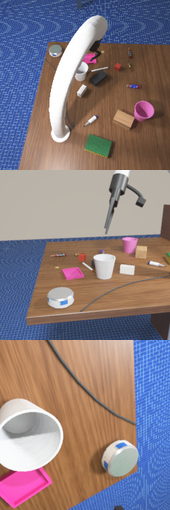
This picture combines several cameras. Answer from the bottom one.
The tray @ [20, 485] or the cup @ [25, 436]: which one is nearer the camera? Going with the cup.
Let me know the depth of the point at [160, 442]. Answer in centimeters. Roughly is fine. Estimated at 204 cm.
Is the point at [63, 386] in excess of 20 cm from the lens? yes
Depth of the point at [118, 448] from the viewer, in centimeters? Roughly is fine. I'd estimate 42 cm.
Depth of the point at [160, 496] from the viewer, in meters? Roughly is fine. Looks like 2.57 m.
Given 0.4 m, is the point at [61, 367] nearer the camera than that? yes
